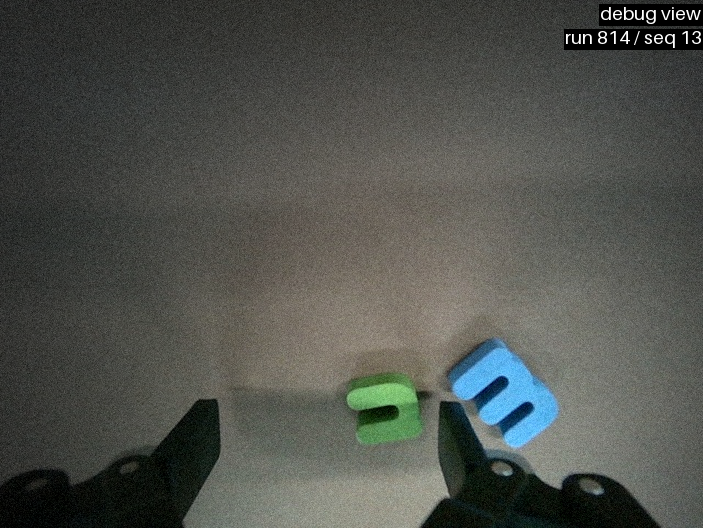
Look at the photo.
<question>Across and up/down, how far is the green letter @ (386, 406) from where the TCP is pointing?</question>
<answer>Move 2.2 cm to the right and 1.3 cm up to align with the green letter @ (386, 406).</answer>
